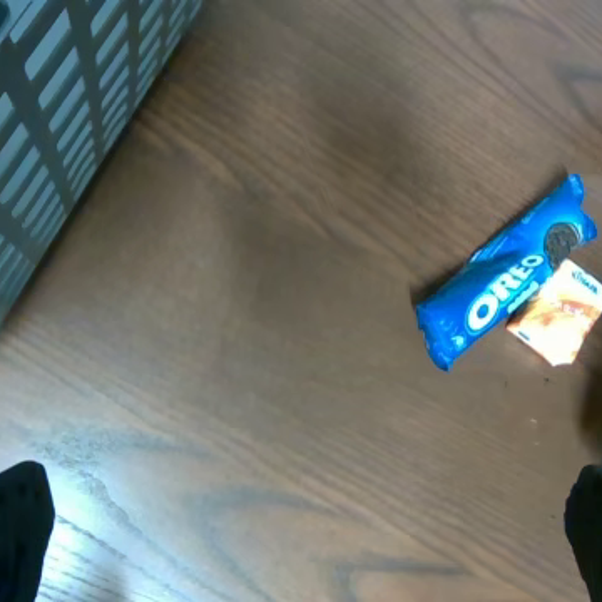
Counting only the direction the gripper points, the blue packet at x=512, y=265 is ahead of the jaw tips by 314 millimetres.
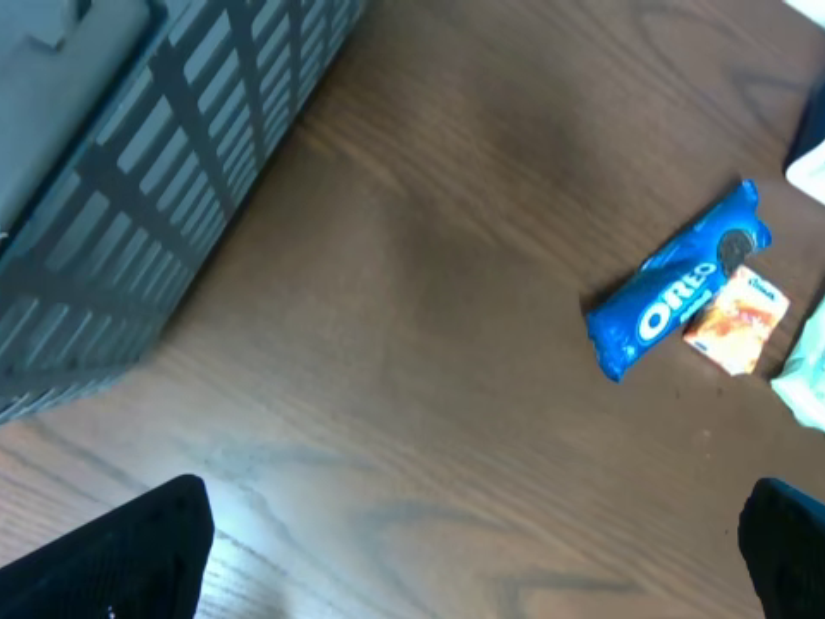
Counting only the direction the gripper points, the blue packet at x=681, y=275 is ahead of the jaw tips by 311 millimetres.
